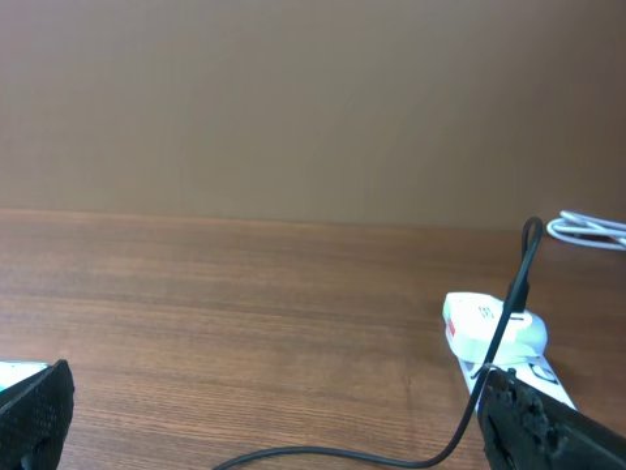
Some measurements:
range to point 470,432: 313 millimeters.
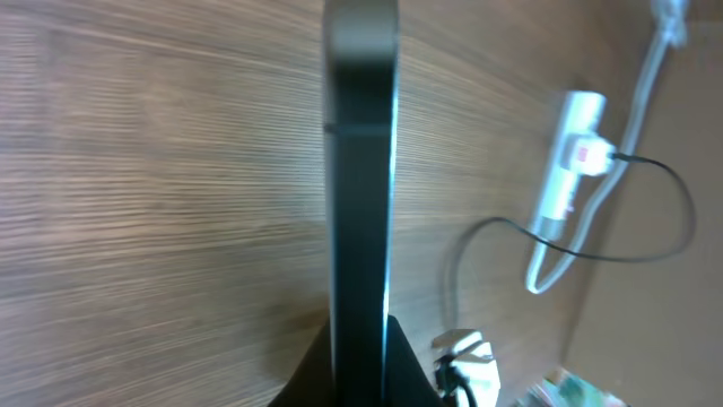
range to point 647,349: 760 millimeters.
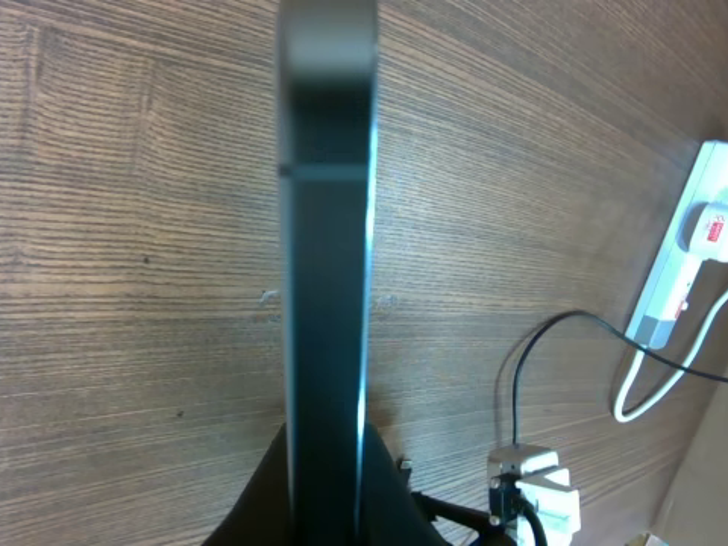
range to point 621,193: 419 millimeters.
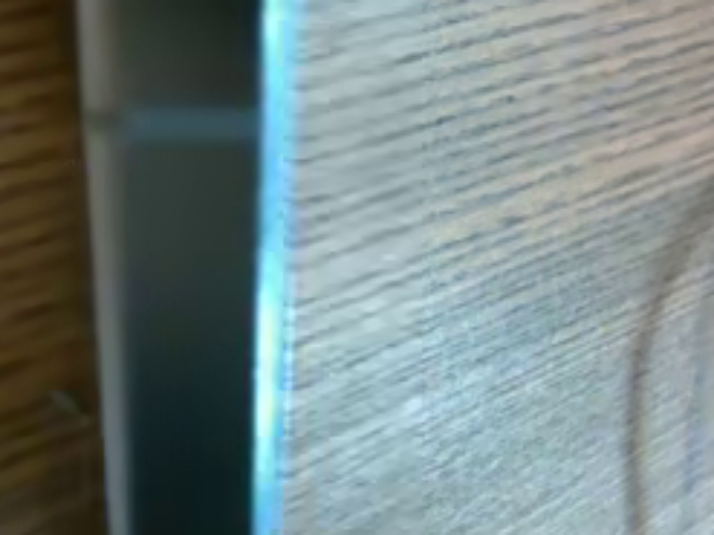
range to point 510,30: 134 millimeters.
